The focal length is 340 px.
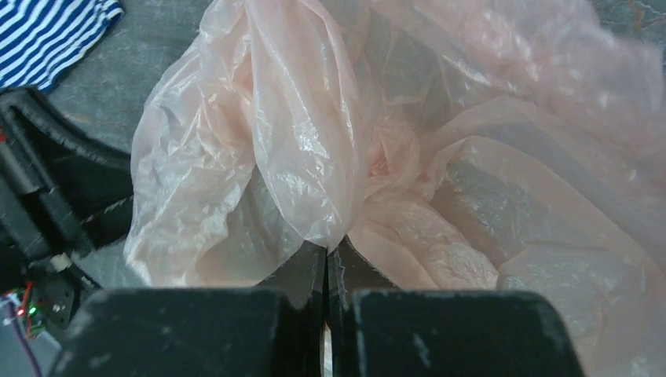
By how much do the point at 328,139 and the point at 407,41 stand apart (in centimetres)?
11.8

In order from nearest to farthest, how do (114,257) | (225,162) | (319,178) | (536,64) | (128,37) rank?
(319,178)
(225,162)
(536,64)
(128,37)
(114,257)

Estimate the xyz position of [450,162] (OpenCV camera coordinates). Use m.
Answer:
(0.071, -0.016, 0.203)

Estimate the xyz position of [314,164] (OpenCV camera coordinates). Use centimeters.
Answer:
(-0.6, -0.9, 11.9)

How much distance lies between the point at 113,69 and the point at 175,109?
197mm

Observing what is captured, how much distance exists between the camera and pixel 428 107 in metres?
0.204

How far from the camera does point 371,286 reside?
3.07 inches

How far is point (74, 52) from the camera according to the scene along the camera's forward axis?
30.6 centimetres

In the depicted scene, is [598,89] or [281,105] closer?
[281,105]

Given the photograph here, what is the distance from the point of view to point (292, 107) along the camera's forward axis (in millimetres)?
123

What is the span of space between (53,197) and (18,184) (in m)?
0.016

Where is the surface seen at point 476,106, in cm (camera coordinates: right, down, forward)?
(8.4, -4.8, 19.5)

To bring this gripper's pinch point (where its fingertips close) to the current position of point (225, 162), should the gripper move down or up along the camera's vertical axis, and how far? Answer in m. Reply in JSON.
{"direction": "up", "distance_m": 0.029}

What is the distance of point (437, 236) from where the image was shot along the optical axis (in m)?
0.192

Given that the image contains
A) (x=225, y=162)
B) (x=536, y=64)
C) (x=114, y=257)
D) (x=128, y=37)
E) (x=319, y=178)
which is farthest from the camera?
(x=114, y=257)

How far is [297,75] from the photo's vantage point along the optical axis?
12.4cm

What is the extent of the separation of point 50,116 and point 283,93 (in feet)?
0.539

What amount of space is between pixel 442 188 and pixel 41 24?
1.283 feet

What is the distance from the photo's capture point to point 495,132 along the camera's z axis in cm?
19.4

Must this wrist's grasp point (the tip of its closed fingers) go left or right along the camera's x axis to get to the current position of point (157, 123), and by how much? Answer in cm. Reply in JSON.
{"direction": "left", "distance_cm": 8.3}

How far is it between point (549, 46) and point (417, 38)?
0.228ft

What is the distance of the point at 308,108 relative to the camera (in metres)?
0.121

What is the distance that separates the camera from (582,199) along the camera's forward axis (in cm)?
18.4

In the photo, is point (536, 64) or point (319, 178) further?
point (536, 64)

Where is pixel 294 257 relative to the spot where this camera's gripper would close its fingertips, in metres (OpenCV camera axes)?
(-0.009, 0.003, -0.050)

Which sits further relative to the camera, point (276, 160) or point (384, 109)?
point (384, 109)

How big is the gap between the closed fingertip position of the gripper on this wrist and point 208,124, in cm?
7.2
